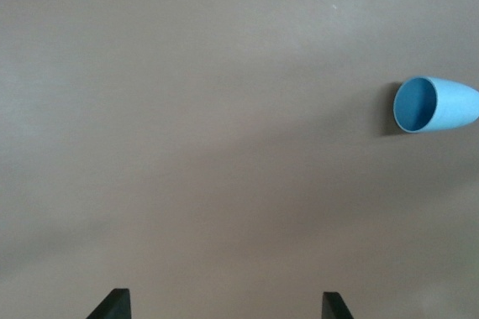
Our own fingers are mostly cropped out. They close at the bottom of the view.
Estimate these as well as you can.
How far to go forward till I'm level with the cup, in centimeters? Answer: The fingertips would draw level with the cup after a forward move of 28.1 cm.
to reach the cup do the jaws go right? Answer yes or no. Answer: Yes
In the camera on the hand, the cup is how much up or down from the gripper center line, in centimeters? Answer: In the gripper frame, the vertical correction needed to align with the cup is 13.8 cm up.
